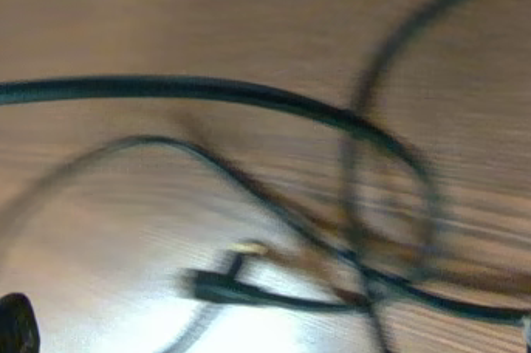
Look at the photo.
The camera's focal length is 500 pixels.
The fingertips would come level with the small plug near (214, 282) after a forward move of 14.7 centimetres.
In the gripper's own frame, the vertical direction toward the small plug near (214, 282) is down.
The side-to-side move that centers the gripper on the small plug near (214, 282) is 3.9 centimetres left.
